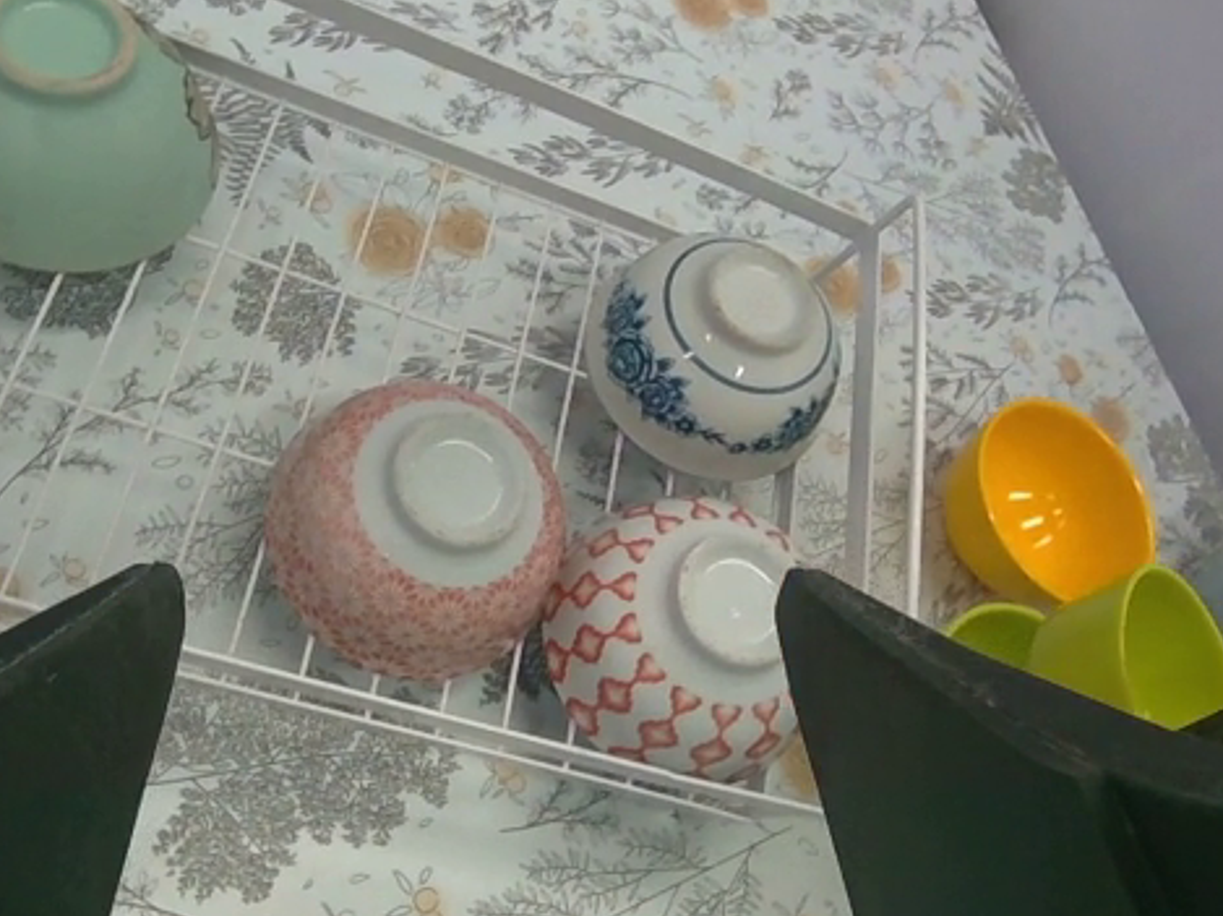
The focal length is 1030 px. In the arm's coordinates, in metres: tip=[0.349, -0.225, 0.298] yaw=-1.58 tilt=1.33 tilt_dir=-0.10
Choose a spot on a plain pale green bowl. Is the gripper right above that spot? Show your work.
Plain pale green bowl: pixel (58, 139)
Going straight down, the gripper lands at: (222, 807)
Error right in the image ≈ -0.095 m
Error up in the image ≈ 0.205 m
Image right, in the arm's axes = (cos(yaw), sin(yaw)) = (cos(-1.58), sin(-1.58)) = (-0.009, -1.000)
Image up, in the arm's axes = (-sin(yaw), cos(yaw)) = (1.000, -0.009)
Move = error right × image right + error up × image up = -0.095 × (-0.009, -1.000) + 0.205 × (1.000, -0.009) = (0.206, 0.093) m
Goal = tip + move = (0.349, -0.225) + (0.206, 0.093) = (0.555, -0.132) m
Length of the move = √(0.206² + 0.093²) = 0.226 m
Lined up (within 0.02 m)? 0.226 ≥ 0.02, so no
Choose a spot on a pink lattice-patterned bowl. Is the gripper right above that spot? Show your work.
Pink lattice-patterned bowl: pixel (668, 669)
Going straight down, the gripper lands at: (222, 807)
Error right in the image ≈ 0.136 m
Error up in the image ≈ 0.042 m
Image right, in the arm's axes = (cos(yaw), sin(yaw)) = (cos(-1.58), sin(-1.58)) = (-0.009, -1.000)
Image up, in the arm's axes = (-sin(yaw), cos(yaw)) = (1.000, -0.009)
Move = error right × image right + error up × image up = 0.136 × (-0.009, -1.000) + 0.042 × (1.000, -0.009) = (0.041, -0.136) m
Goal = tip + move = (0.349, -0.225) + (0.041, -0.136) = (0.390, -0.361) m
Length of the move = √(0.041² + (-0.136)²) = 0.142 m
Lined up (within 0.02 m)? 0.142 ≥ 0.02, so no
